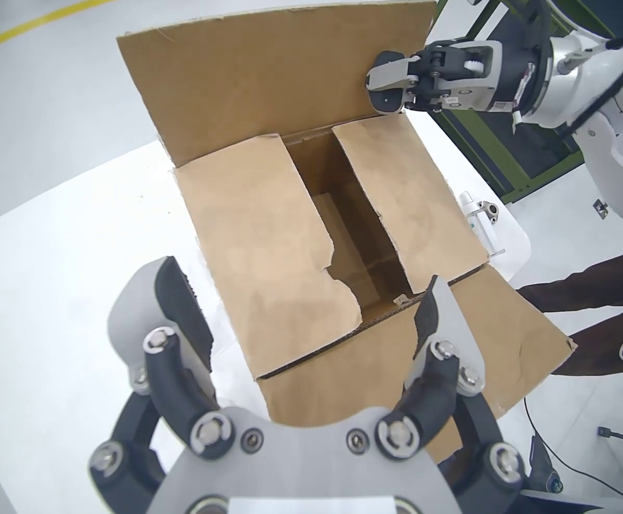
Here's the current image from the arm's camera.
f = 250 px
Q1. How far apart are the surface at x=512, y=51 and the surface at x=118, y=73 in real space, point to point? A rough figure will do.
A1. 172 cm

Q2. Tell me the distance between the surface at x=482, y=229 and the box at x=358, y=65. A rough figure will do.
A2. 38 cm

Q3. Estimate the distance from the camera to the surface at x=482, y=229. A rough figure will do.
A3. 47 cm

Q4. Looking at this photo, is the surface at x=512, y=51 or the small metal bracket at x=489, y=210 farther from where the picture was taken?
A4. the small metal bracket at x=489, y=210

Q5. I need to know which is nearer the camera, the surface at x=118, y=73 or the surface at x=191, y=216.
A5. the surface at x=191, y=216

Q6. Distance from the small metal bracket at x=489, y=210 to the surface at x=566, y=219? A rough figure will do.
A6. 158 cm

Q7. Need depth of the box at x=358, y=65 from the camera. A rough figure will do.
A7. 26 cm

